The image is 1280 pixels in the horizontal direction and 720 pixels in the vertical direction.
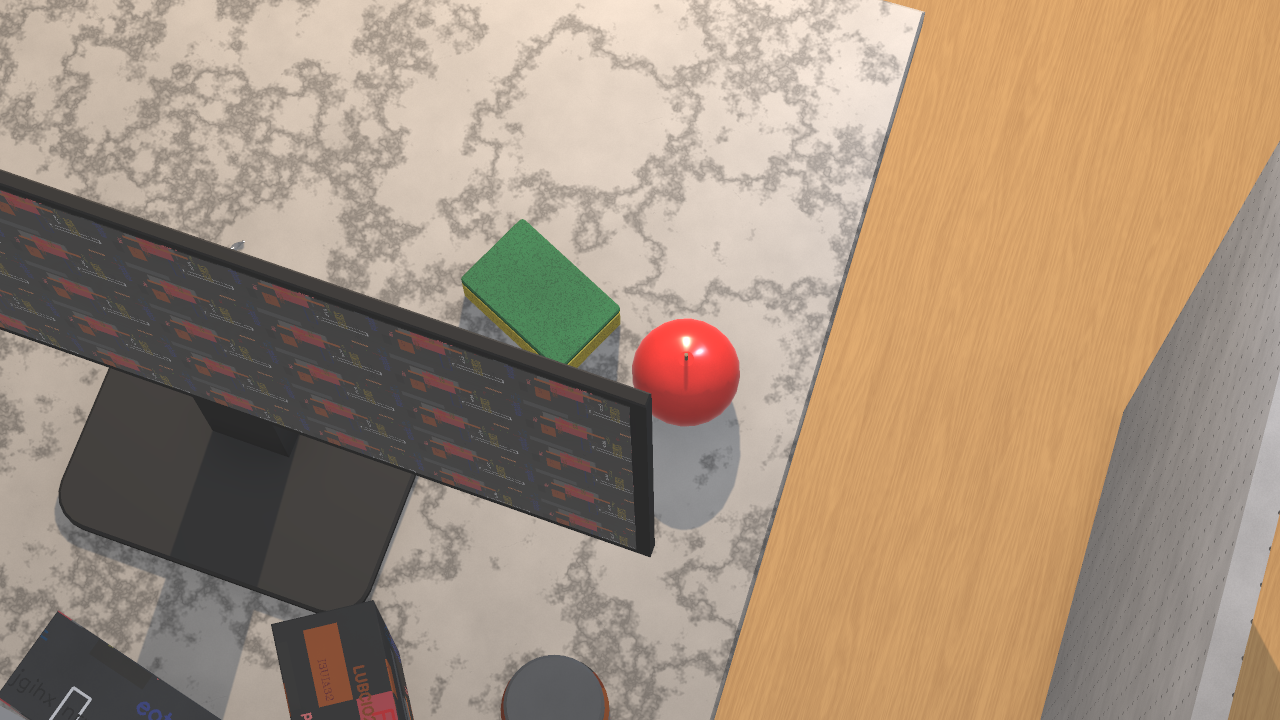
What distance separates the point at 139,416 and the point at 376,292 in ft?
0.588

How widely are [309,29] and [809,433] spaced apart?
3.014ft

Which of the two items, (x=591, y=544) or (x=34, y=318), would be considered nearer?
(x=34, y=318)

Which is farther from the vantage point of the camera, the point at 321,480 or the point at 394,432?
the point at 321,480

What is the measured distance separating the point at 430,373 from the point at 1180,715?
1.638ft

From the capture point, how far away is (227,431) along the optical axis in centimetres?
194.6

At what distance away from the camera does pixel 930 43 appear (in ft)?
9.623

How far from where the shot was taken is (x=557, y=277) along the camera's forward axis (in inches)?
77.23

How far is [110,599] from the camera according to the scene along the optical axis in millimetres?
1941

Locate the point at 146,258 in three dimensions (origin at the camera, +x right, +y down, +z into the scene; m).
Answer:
(-0.256, -0.053, 1.530)

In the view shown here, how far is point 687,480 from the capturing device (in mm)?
1960

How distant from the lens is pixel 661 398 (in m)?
1.919

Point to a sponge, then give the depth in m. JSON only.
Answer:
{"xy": [540, 297], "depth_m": 1.958}

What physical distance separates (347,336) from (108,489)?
1.546 feet

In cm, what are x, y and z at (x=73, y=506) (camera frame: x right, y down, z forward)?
(-37.5, 9.7, 194.8)

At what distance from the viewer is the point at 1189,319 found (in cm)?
240.7

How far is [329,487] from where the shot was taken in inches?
76.78

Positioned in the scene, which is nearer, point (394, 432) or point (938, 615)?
point (394, 432)
